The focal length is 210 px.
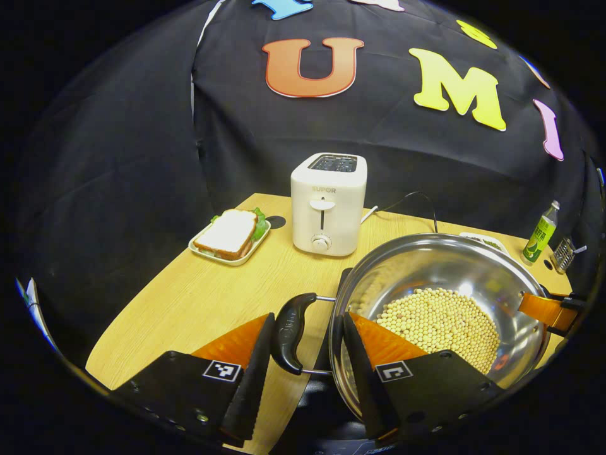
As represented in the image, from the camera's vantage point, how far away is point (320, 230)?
32.2 cm

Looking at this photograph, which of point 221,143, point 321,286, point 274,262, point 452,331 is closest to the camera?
point 452,331

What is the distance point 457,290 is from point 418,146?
49.2 centimetres

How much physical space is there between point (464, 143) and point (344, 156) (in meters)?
0.430

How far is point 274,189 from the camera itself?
2.128 feet

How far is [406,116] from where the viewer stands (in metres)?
0.446

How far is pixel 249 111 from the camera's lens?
1.659 feet

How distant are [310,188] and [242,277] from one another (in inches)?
7.39

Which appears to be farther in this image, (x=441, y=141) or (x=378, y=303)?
(x=441, y=141)

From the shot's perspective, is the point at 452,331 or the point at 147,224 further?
the point at 147,224

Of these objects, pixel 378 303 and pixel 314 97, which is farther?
pixel 314 97

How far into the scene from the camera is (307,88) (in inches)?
17.67

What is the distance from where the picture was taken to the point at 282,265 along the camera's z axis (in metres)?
0.332

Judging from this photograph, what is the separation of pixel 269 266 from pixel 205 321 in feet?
0.487

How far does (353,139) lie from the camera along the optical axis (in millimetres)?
523

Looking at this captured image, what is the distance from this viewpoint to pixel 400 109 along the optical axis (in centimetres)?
43.9

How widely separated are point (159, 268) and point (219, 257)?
0.428m

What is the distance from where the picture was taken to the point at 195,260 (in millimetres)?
325

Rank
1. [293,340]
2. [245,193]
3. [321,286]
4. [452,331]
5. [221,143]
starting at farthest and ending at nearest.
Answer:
[245,193], [221,143], [321,286], [452,331], [293,340]

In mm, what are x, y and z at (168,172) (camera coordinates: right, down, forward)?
(-413, -191, 495)

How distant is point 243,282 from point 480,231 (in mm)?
626

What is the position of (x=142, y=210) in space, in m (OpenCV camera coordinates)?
(-0.476, -0.058, 0.458)

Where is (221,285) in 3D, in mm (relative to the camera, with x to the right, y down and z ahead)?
(-127, 100, 284)
